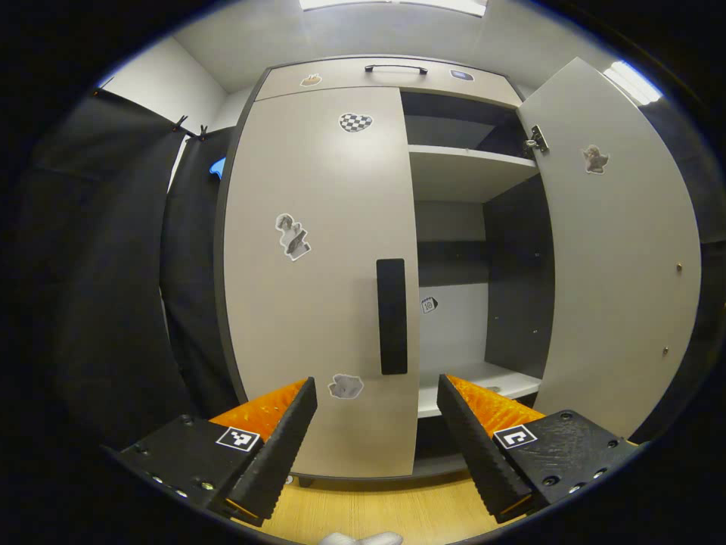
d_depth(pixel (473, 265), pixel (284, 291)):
29.1 cm.
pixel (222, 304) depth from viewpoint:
27.8 cm.
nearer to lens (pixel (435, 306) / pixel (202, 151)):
Pixel (435, 306).
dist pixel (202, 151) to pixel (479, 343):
129.8 cm.
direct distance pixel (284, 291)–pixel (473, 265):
47.6 cm.
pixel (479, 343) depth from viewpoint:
56.9 cm.
